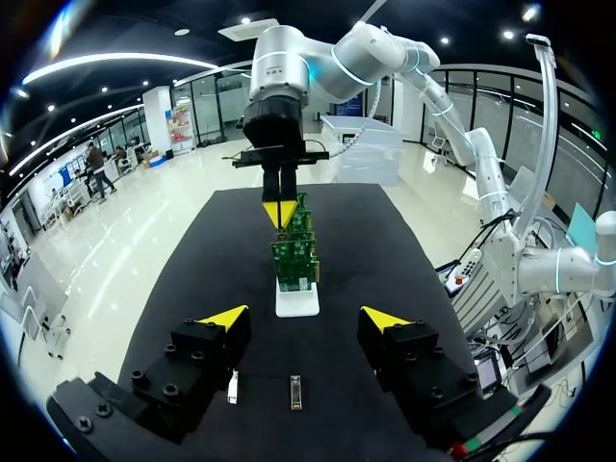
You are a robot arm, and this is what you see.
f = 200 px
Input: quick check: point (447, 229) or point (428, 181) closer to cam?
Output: Point (447, 229).
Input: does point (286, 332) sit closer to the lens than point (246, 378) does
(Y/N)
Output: N.
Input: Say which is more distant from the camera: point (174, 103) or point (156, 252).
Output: Point (174, 103).
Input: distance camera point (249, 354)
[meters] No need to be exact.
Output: 0.3 metres.
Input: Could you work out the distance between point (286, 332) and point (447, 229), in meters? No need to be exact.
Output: 2.1 metres.
